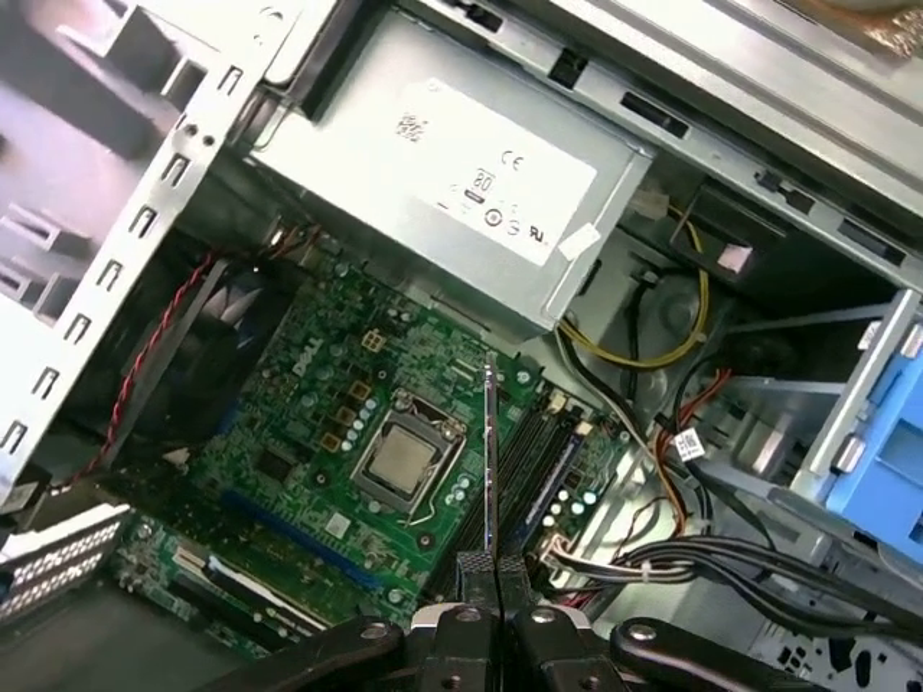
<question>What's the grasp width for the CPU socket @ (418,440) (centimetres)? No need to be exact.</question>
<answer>5 centimetres</answer>
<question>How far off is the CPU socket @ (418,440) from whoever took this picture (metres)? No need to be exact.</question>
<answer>0.35 metres</answer>
